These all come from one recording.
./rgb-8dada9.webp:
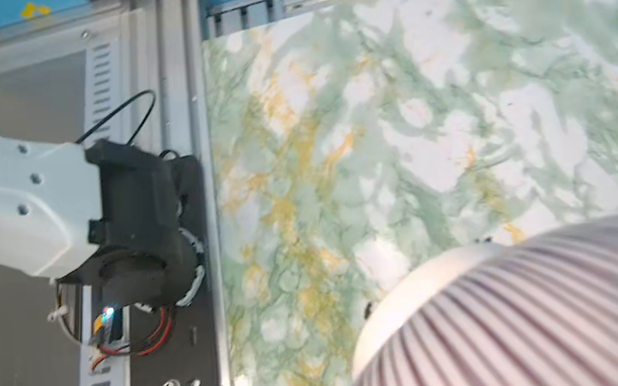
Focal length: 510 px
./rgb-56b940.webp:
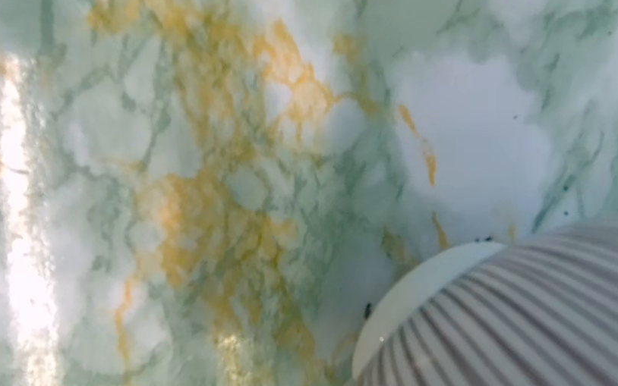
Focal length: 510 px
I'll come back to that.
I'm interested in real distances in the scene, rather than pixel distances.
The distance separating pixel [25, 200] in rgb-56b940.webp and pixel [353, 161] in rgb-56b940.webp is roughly 3 inches.
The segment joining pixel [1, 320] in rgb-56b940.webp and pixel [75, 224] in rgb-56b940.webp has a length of 1 inch.
